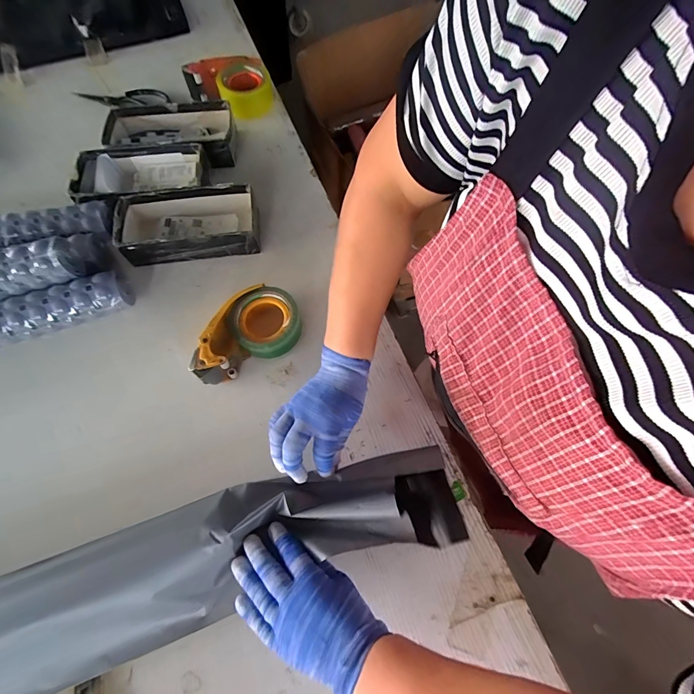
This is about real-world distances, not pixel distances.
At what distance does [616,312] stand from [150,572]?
0.48 metres

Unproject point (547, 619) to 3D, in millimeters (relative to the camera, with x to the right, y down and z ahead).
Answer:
(677, 920, 1207)

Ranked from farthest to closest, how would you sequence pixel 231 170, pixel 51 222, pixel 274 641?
pixel 231 170 > pixel 51 222 > pixel 274 641

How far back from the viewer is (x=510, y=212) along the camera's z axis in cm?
21.6

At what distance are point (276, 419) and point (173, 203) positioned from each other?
448mm

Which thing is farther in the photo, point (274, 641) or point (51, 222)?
point (51, 222)

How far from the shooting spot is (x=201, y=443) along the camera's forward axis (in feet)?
1.78

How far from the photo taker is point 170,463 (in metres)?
0.53

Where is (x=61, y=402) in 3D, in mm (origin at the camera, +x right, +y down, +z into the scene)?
(-414, 81, 519)

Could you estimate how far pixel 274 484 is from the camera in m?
0.42

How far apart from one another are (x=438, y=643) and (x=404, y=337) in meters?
0.83

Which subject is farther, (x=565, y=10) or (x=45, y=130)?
(x=45, y=130)

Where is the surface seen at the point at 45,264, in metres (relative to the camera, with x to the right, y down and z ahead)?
(-0.422, -0.115, 0.501)

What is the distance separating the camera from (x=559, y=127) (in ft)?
0.60

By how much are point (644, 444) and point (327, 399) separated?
0.952ft

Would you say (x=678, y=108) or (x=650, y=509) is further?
(x=650, y=509)

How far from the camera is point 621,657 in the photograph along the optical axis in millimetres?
1070

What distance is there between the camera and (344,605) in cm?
34.5

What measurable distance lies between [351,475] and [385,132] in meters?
0.37

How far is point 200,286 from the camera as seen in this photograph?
0.58 m

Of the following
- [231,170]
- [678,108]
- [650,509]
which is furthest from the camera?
[231,170]

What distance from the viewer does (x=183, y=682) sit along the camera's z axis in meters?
0.39

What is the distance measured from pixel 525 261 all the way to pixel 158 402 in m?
0.51
